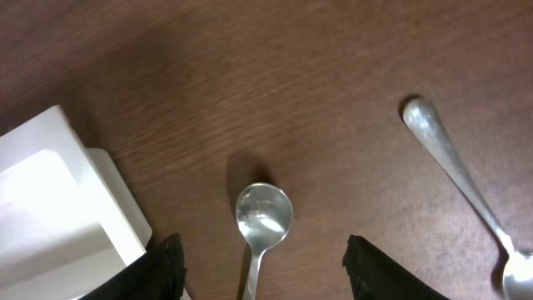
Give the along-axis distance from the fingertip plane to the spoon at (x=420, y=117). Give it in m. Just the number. 0.096
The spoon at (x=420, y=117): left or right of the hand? right
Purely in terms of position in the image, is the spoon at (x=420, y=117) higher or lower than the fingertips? higher
